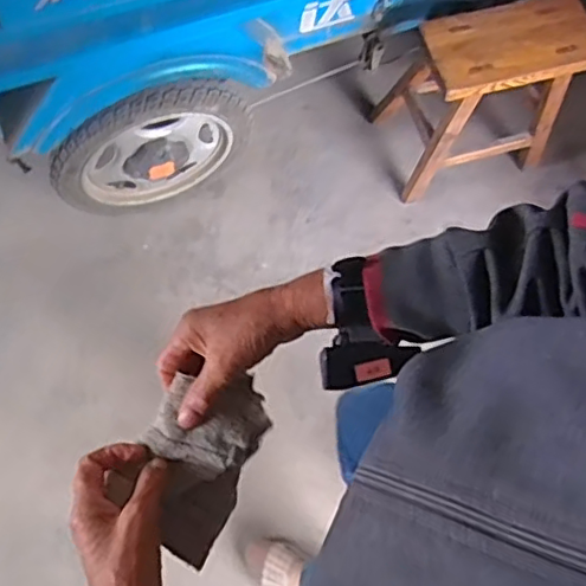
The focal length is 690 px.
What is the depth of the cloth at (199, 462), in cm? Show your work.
Endpoints: (245, 376), (168, 553)
Physical size ~ 14.1 cm
Apparent size = sqrt((245 - 168)**2 + (553 - 376)**2) = 193 px
Distance = focal length * physical size / apparent size = 690 * 14.1 / 193 = 50.4 cm
